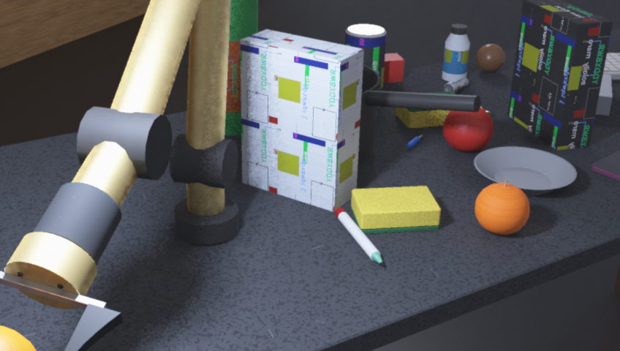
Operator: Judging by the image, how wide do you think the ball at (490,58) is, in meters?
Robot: about 0.05 meters
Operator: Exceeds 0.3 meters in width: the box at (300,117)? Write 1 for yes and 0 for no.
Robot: 0
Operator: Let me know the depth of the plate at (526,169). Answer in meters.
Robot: about 1.20 meters
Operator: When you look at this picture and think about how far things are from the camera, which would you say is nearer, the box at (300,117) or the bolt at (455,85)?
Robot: the box
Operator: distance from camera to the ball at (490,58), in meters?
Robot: about 1.58 meters
